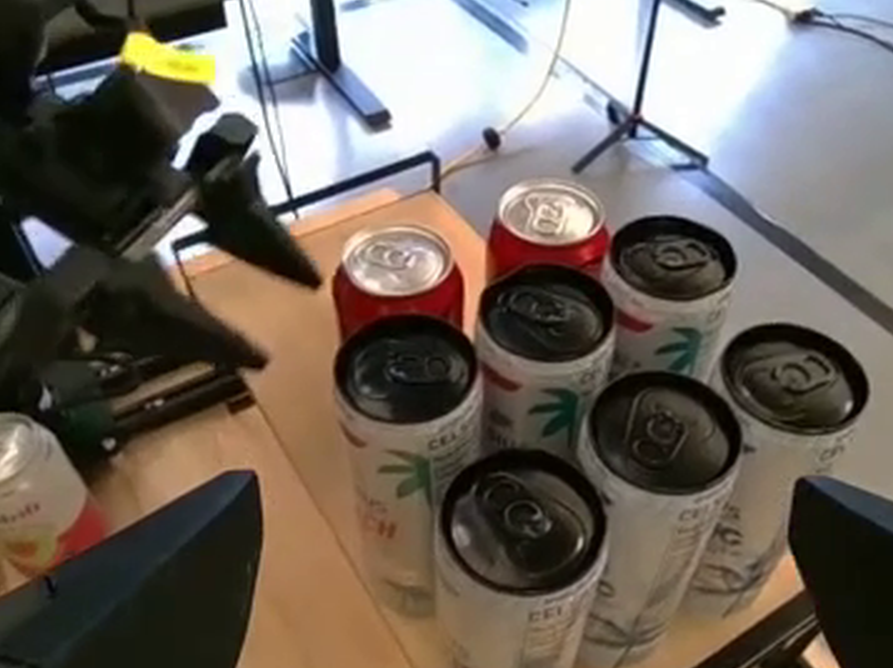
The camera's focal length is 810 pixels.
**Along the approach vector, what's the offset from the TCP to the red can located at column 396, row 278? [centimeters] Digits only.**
27.8

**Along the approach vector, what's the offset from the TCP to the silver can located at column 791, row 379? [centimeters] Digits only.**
18.7

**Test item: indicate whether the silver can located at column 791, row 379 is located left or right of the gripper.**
right

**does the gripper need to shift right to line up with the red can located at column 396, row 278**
No

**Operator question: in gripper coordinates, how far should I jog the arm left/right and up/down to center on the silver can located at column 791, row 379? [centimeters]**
right 10.9, down 5.6

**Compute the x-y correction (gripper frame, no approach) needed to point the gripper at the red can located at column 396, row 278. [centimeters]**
left 4.7, down 4.1

